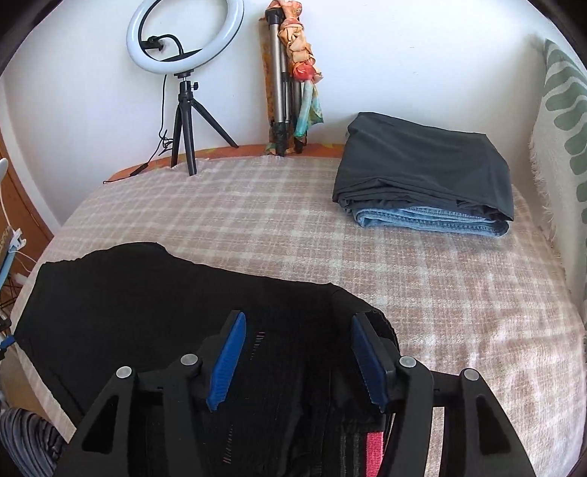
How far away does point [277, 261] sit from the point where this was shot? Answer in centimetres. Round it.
Approximately 24 cm.
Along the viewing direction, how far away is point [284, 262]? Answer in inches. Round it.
Estimated at 10 in.
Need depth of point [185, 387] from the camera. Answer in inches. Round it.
I'd estimate 2 in.
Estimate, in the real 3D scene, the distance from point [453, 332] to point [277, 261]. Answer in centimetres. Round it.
My estimate is 19 cm.
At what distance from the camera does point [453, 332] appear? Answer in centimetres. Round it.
I'd estimate 16 cm.
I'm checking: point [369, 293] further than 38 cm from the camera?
Nope
